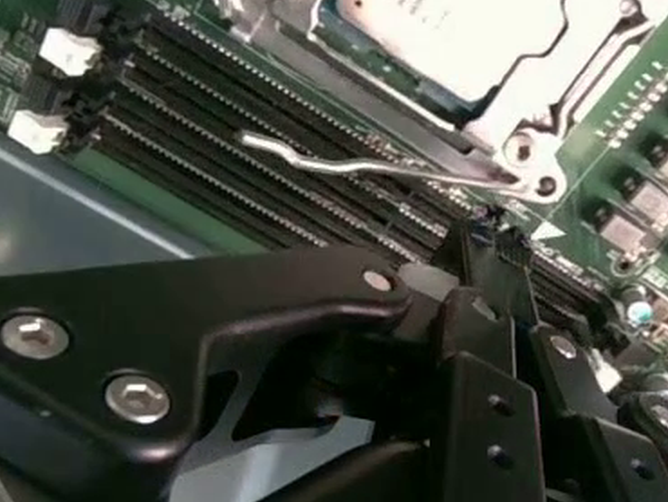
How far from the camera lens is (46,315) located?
0.080 m

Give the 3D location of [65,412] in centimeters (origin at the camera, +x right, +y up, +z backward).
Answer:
(-2.5, -1.5, -6.9)

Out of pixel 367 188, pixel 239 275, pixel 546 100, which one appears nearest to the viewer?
pixel 239 275

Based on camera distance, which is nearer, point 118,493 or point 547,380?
point 118,493

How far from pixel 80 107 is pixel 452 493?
0.426 feet

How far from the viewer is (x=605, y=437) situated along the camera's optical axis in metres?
0.092

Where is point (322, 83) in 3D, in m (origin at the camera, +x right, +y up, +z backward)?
(-0.002, 0.038, -0.169)

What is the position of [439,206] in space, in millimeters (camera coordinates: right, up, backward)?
(27, 11, -180)

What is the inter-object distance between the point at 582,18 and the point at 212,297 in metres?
0.105

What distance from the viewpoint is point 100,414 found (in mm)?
71

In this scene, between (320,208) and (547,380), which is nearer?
(547,380)

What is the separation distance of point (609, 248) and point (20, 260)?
149mm

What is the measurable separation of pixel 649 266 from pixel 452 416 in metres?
0.121

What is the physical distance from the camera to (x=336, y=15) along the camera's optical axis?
0.159 m

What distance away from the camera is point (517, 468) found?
0.079 m

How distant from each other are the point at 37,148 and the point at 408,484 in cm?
12.4

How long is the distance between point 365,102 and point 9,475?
120 millimetres

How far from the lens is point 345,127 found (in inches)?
6.83

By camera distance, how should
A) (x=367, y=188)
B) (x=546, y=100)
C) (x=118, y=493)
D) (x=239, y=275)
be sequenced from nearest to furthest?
1. (x=118, y=493)
2. (x=239, y=275)
3. (x=546, y=100)
4. (x=367, y=188)

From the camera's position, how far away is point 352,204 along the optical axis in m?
0.182

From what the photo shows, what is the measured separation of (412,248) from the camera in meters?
0.186

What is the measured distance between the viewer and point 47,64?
6.47 inches

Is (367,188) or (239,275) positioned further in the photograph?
(367,188)
